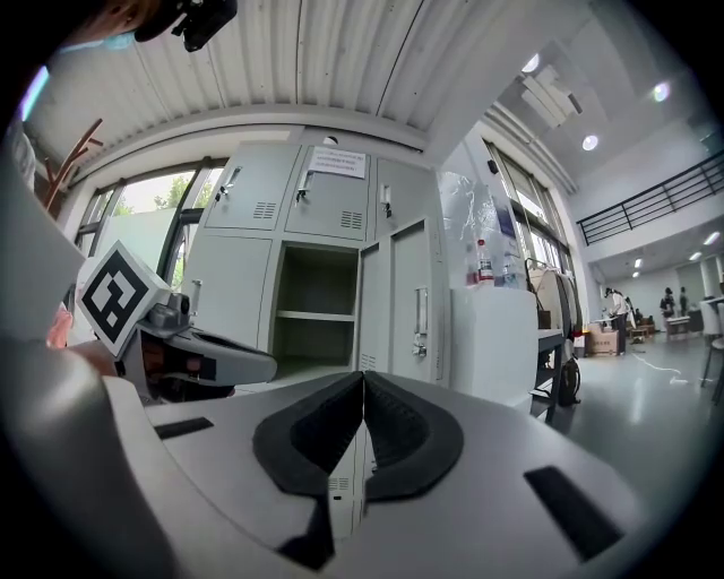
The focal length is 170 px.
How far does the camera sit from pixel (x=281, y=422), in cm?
Looks like 4.7 cm.
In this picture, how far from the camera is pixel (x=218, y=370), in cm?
I'd say 10.9 cm.
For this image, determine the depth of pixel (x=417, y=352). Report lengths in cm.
About 30.8 cm.
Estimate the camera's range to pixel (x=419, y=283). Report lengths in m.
0.339 m from the camera.
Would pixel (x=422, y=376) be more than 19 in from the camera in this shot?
no
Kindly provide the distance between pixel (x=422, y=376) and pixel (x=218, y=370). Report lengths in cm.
That's roughly 31.4 cm.
